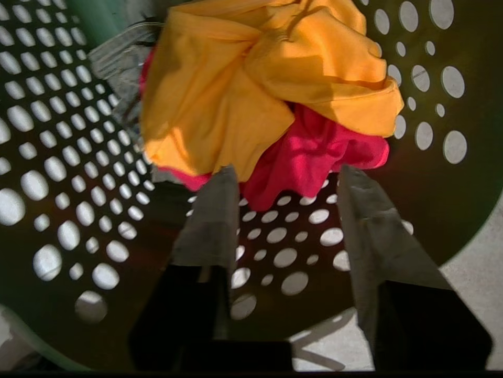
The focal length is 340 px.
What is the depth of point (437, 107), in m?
0.22
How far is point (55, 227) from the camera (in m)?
0.24
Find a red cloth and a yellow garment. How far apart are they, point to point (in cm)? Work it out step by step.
Red cloth: pixel (319, 146), depth ≈ 27.9 cm
Yellow garment: pixel (252, 54), depth ≈ 25.3 cm
Offset across the image ≈ 8.6 cm
Depth offset = 27.9 - 25.3 = 2.6 cm
Distance = √(offset across the image² + depth offset²) = √(8.6² + 2.6²) = 9.0 cm
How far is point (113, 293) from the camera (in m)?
0.25
